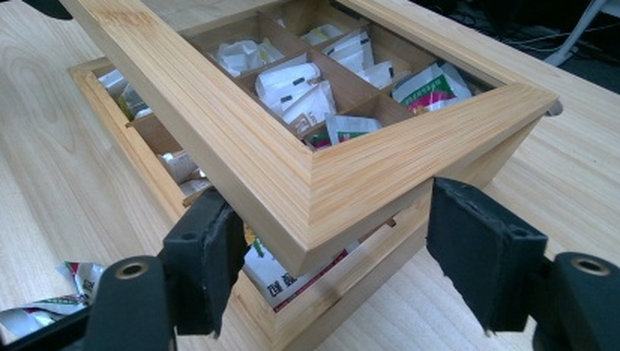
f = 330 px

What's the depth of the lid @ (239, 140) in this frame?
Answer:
89 millimetres
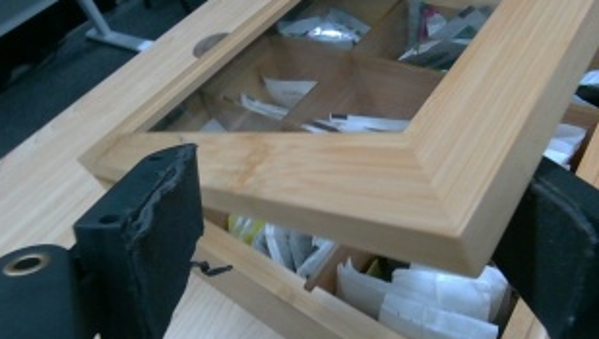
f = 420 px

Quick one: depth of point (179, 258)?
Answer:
86 millimetres
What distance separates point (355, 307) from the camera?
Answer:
163 millimetres
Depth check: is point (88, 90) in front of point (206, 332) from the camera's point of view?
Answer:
Nope
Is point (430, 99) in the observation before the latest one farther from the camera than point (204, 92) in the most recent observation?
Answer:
Nope
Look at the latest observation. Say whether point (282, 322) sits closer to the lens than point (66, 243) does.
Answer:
Yep
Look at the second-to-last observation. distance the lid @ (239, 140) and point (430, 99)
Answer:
187 millimetres
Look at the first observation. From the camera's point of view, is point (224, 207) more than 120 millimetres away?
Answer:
Nope
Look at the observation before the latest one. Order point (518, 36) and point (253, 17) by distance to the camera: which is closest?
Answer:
Point (253, 17)
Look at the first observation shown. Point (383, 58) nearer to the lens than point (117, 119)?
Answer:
Nope
